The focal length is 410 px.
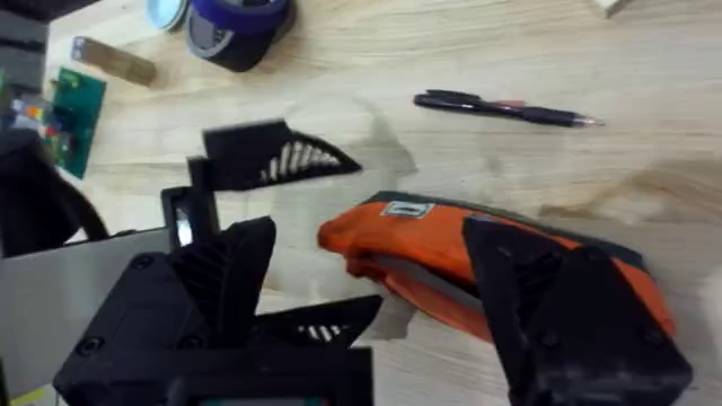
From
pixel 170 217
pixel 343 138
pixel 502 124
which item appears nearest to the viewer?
pixel 170 217

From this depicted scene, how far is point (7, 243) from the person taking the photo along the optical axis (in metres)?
0.191

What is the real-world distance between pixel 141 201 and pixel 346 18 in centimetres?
38.0

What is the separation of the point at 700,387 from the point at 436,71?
11.19 inches

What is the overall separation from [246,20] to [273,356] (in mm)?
385

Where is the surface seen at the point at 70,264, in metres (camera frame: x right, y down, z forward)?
(-0.140, 0.032, 0.195)

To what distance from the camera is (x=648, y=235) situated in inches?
10.50

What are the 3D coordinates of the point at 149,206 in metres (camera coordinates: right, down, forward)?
(-0.294, 0.014, 0.559)

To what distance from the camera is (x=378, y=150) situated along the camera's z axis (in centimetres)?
37.8

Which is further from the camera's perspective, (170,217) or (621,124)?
(621,124)

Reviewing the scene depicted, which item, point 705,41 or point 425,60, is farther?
point 425,60

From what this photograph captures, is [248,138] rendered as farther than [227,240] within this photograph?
Yes

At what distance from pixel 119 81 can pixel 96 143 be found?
0.346 feet

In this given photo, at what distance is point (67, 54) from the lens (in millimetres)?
732

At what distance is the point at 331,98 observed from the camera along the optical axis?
0.412 metres

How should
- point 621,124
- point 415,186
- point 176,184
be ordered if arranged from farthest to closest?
1. point 176,184
2. point 415,186
3. point 621,124

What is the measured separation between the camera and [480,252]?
0.161 metres

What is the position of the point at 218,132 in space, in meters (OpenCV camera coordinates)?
(-0.091, -0.040, 0.254)

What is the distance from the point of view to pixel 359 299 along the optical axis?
11.79 inches

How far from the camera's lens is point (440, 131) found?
0.348 m

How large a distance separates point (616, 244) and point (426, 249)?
0.445 ft

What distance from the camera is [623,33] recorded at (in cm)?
28.3

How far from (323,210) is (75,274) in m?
0.232
